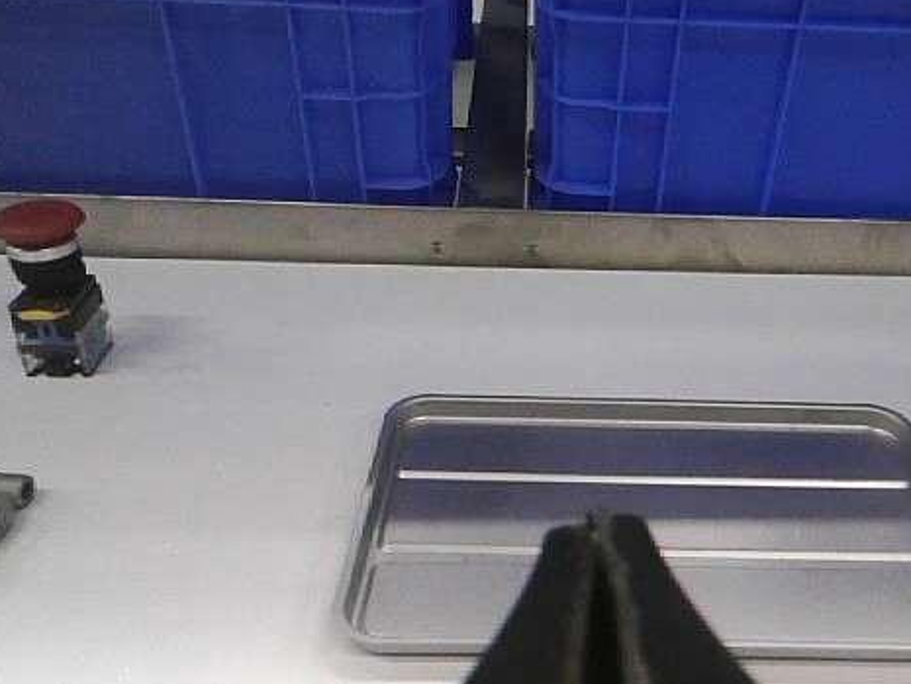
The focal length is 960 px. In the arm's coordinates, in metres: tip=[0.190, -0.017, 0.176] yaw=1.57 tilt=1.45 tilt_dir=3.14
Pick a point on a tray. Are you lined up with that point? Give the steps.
Tray: pixel (674, 518)
Spot straight below the gripper: below the picture
Offset right in the picture ≈ 0.036 m
Offset up in the picture ≈ 0.222 m
Picture right, in the arm's axes = (cos(yaw), sin(yaw)) = (cos(1.57), sin(1.57)) = (0.001, 1.000)
Picture up, in the arm's axes = (-sin(yaw), cos(yaw)) = (-1.000, 0.001)
Move = offset right × picture right + offset up × picture up = 0.036 × (0.001, 1.000) + 0.222 × (-1.000, 0.001) = (-0.222, 0.036) m
Goal = tip + move = (0.190, -0.017) + (-0.222, 0.036) = (-0.032, 0.019) m
Length of the move = √((-0.222)² + 0.036²) = 0.225 m
Lined up (within 0.02 m)? 0.225 ≥ 0.02, so no
